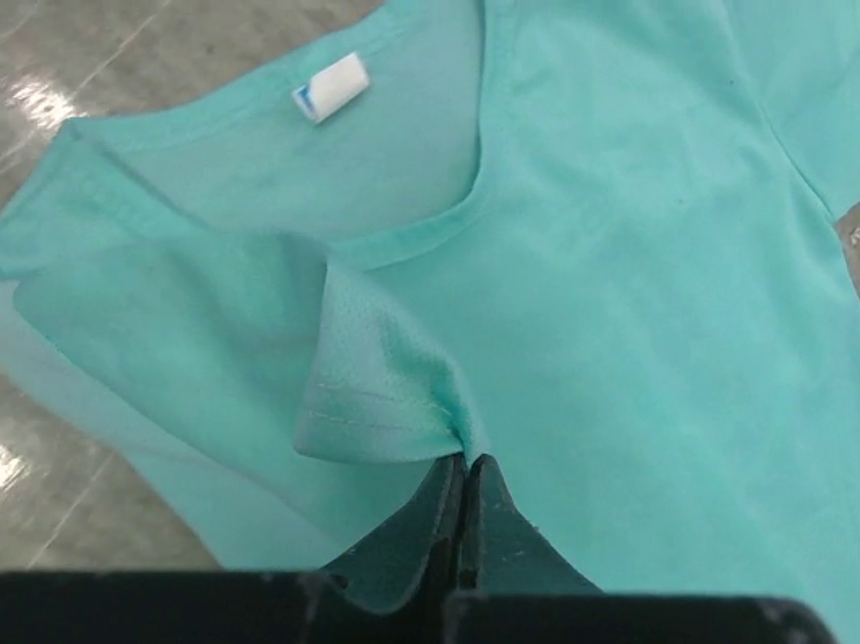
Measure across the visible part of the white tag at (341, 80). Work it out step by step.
Real size ≈ 2.9 cm
Endpoints: (303, 110), (362, 65)
Size in the image = sqrt((362 - 303)^2 + (110 - 65)^2) = 74 px
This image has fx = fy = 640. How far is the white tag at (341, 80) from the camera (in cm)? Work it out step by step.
Distance = focal length * real size / size in the image = 640 * 2.9 / 74 = 25.1 cm
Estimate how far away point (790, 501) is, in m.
0.40
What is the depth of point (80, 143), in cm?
21.2
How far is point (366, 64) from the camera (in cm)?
25.1
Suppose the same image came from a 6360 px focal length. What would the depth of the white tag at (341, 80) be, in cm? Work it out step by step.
Distance = focal length * real size / size in the image = 6360 * 2.9 / 74 = 249.2 cm
